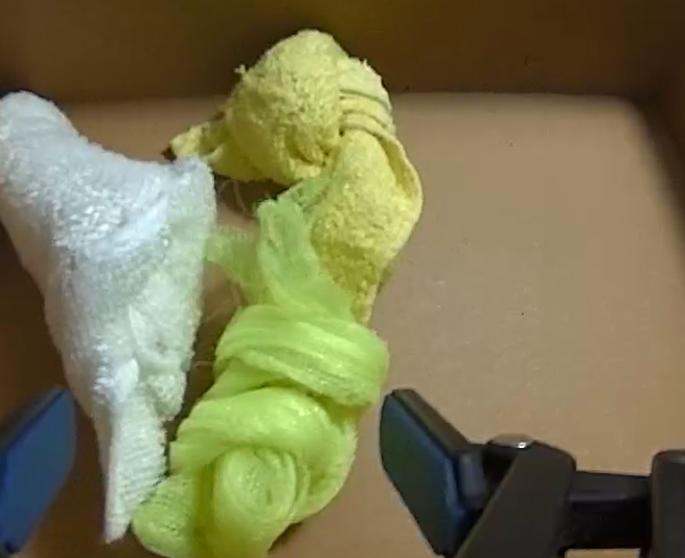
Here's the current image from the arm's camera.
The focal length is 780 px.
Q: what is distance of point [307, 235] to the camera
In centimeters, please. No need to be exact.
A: 24 cm.
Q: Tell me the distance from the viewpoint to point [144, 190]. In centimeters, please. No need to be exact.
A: 23 cm.
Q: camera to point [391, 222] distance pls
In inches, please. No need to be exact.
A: 10 in.
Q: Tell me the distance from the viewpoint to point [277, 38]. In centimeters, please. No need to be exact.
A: 30 cm.
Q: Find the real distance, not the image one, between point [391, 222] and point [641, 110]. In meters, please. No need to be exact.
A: 0.17 m.
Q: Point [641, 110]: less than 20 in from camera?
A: Yes.
